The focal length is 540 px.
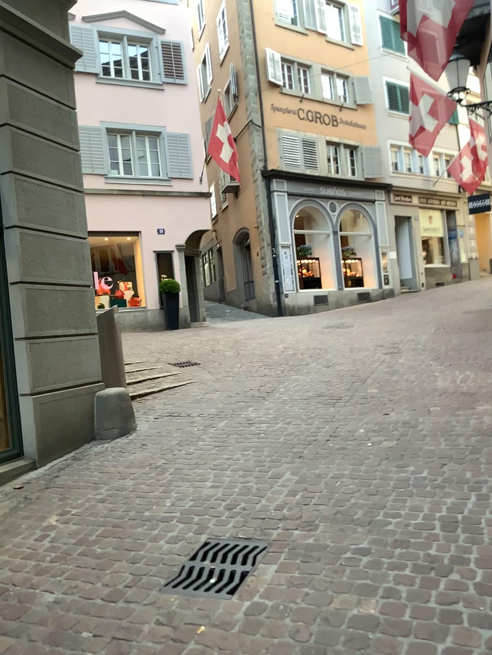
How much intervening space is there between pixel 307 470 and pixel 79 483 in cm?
169

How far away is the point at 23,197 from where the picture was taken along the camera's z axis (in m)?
4.71

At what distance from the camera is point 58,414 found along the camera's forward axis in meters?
4.91

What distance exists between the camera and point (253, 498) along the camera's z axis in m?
3.38

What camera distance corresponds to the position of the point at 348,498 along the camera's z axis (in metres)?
3.17

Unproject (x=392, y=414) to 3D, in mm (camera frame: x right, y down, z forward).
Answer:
(1312, 841, 4832)

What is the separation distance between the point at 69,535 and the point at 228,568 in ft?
3.65

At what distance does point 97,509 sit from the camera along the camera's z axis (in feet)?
11.5

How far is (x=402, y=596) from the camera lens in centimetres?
216

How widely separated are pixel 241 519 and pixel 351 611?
1.09 m

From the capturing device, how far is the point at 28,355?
460 centimetres

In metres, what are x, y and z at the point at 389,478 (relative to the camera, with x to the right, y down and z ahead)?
(0.90, 0.98, 3.37)

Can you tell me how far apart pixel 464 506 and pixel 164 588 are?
5.20 feet

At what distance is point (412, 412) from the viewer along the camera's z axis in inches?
190

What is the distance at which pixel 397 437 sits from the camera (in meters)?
4.16

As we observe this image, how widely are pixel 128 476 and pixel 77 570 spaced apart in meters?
1.33

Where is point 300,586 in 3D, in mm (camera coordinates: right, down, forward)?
(237, 1147, 2338)
